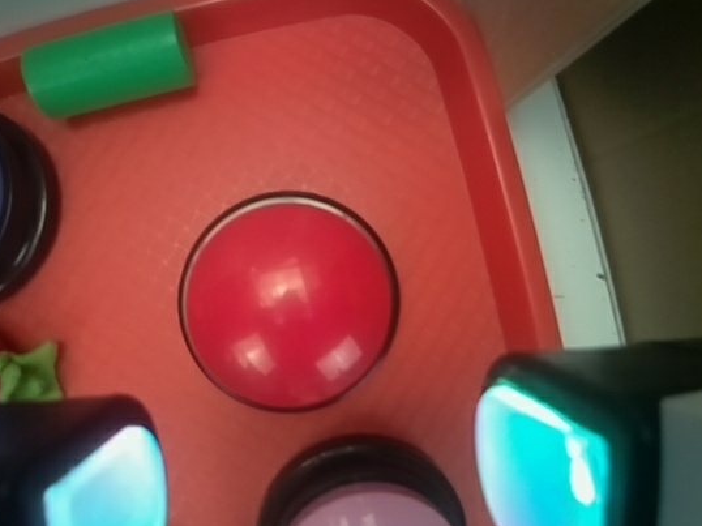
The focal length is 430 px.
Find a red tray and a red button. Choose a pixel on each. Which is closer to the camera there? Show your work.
Red tray: at (347, 90), depth ~ 18.7 cm
Red button: at (289, 290), depth ~ 14.2 cm
Compare the depths: 14.2 < 18.7
Closer to the camera: red button
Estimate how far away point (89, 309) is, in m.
0.175
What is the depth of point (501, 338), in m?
0.188
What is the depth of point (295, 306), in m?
0.143
